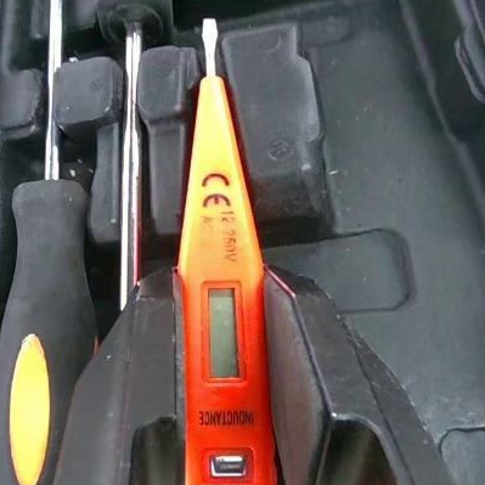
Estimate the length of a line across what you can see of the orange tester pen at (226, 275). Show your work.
True size: about 1.6 cm
Edges: (180, 277), (263, 275)
Size in pixels = sqrt((263 - 180)^2 + (277 - 275)^2) = 83 px
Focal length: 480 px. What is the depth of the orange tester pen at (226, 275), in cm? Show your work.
Depth = focal length * true size / size in pixels = 480 * 1.6 / 83 = 9.3 cm
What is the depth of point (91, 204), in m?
0.118
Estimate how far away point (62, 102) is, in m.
0.123
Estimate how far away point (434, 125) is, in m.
0.115
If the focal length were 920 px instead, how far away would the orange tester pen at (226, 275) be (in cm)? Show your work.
Depth = focal length * true size / size in pixels = 920 * 1.6 / 83 = 17.7 cm
